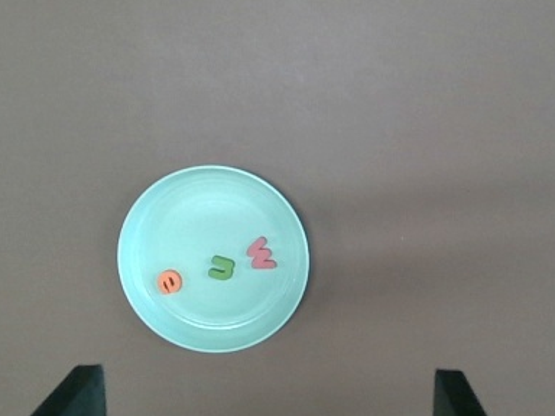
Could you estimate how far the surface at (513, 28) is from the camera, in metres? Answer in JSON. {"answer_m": 0.547}
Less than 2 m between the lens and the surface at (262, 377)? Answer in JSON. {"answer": true}
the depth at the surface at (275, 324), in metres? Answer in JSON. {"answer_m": 0.593}
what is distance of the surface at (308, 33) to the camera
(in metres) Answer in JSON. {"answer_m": 0.566}
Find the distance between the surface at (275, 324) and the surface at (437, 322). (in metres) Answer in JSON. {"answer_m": 0.175}
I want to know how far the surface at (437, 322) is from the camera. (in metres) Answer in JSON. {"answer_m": 0.602}
